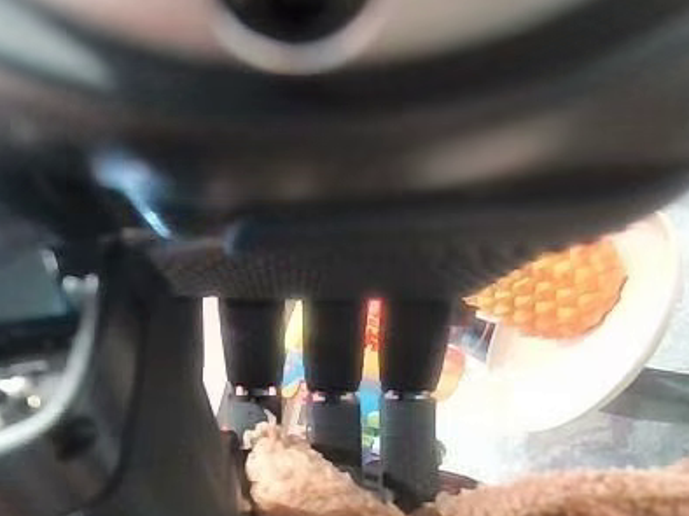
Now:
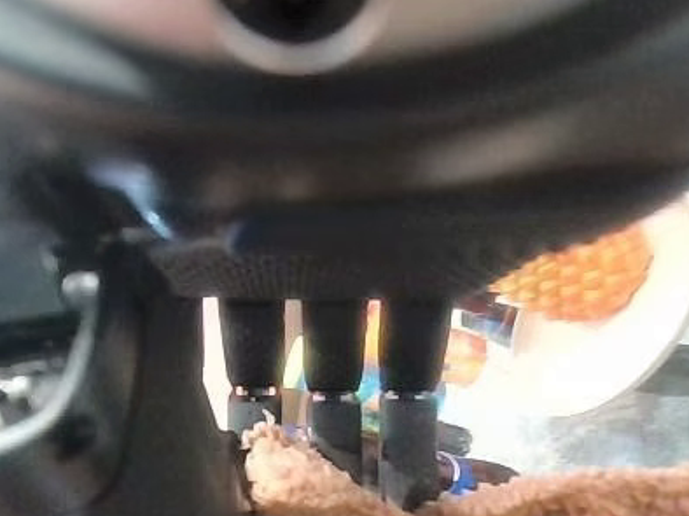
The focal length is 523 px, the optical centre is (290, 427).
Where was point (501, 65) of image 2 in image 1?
on the gripper
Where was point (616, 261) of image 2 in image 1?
[590, 281]
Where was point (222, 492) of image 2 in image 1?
on the gripper
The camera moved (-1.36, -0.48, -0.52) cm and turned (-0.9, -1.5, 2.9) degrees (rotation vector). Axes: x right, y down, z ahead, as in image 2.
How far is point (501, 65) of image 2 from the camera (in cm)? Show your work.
Same point in image 1: it moves with the camera, so can't triangulate
Depth by eye ~ 4.1 cm
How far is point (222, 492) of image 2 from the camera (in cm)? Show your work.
Same point in image 1: it moves with the camera, so can't triangulate
Depth by eye ~ 8.0 cm
